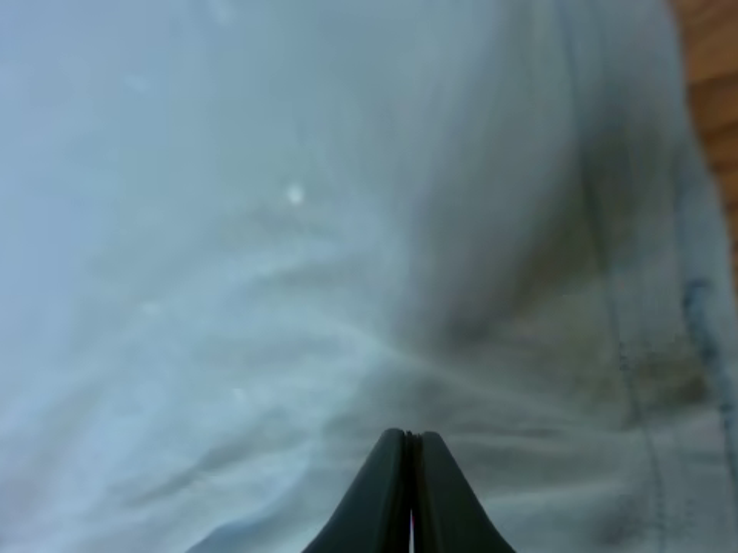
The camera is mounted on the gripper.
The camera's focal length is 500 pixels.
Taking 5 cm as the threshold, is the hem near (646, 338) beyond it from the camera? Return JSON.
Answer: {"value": true}
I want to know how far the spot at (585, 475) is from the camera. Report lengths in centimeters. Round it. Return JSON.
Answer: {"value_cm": 13}
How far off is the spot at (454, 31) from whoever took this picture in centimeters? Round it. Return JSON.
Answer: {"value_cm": 11}
